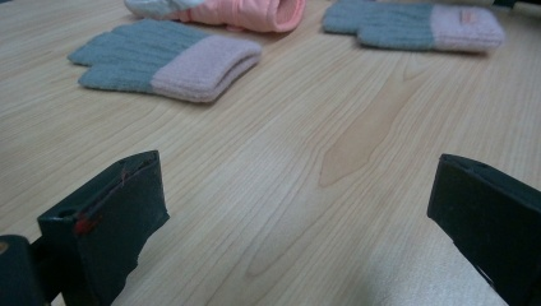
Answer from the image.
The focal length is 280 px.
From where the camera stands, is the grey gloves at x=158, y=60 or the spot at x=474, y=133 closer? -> the spot at x=474, y=133
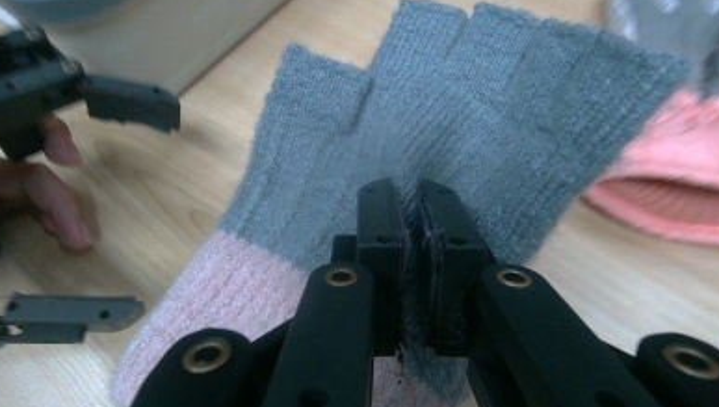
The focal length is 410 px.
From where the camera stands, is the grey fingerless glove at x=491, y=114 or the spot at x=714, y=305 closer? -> the grey fingerless glove at x=491, y=114
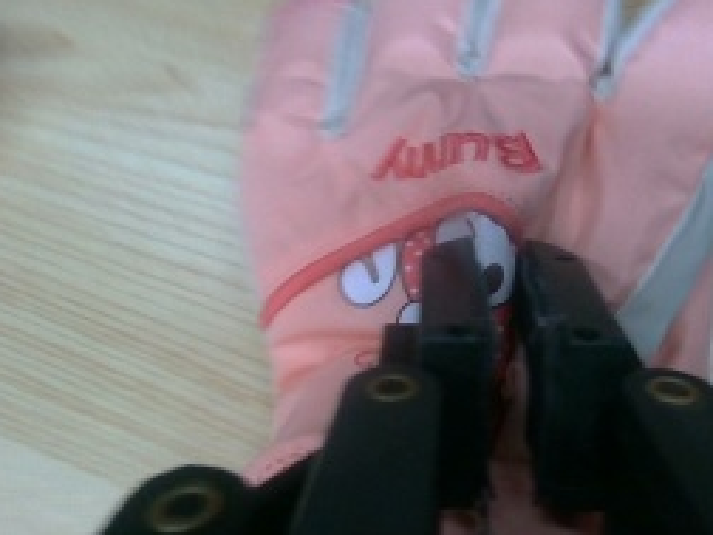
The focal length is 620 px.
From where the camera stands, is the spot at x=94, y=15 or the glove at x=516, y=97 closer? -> the glove at x=516, y=97
